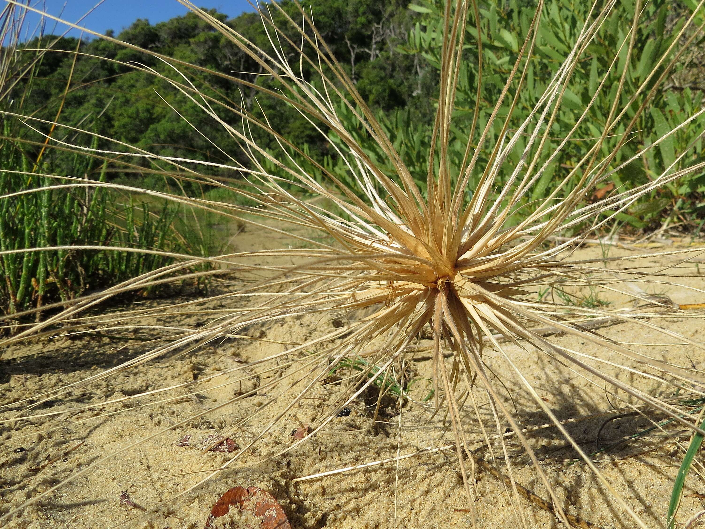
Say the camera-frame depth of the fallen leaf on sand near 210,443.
Somewhere near 18.9 cm.
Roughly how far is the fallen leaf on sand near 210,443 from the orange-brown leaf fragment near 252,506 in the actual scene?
Around 3.3 cm, point to point.
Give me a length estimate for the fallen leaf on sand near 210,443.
Approximately 1.9 cm.
